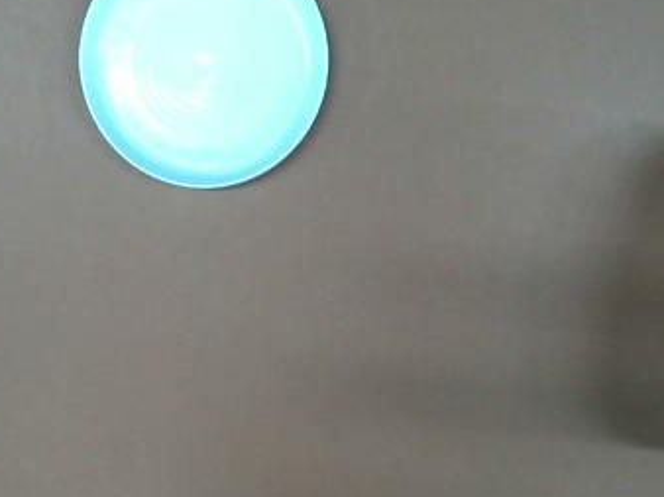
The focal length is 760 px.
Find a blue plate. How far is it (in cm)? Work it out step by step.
Pixel: (205, 50)
Edge pixels: (79, 58), (327, 58)
Apparent size = 327 - 79 = 248 px
Physical size ≈ 18.5 cm
Distance from the camera = focal length × physical size / apparent size = 760 × 18.5 / 248 = 56.7 cm
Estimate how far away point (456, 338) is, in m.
0.613
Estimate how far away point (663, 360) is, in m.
0.611
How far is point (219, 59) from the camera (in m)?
0.574
